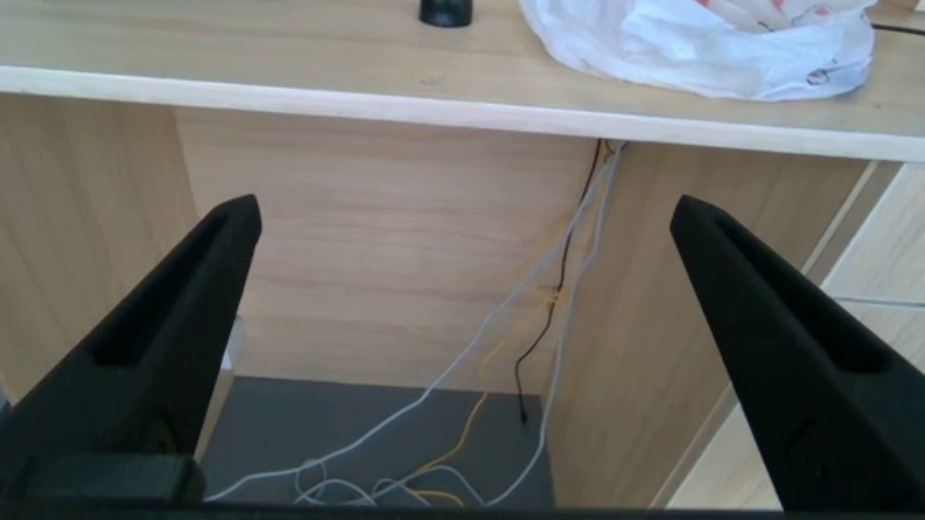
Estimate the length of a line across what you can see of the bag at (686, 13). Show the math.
Physical size ≈ 27.1 cm
Endpoints: (524, 13), (864, 13)
Size in pixels = 864 − 524 = 340 px
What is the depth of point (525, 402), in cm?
129.5
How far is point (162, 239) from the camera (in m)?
0.913
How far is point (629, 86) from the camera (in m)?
0.416
